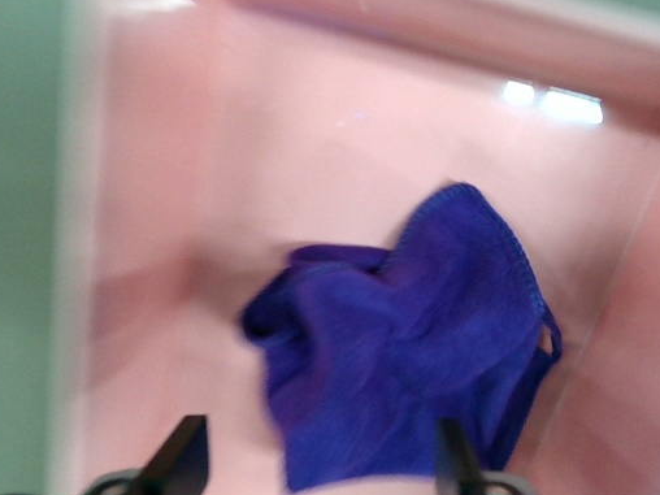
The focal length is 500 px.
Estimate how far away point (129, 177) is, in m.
0.18
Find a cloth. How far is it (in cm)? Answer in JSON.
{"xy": [383, 343], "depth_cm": 24.6}
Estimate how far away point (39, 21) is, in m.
0.23
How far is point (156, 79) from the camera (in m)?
0.18
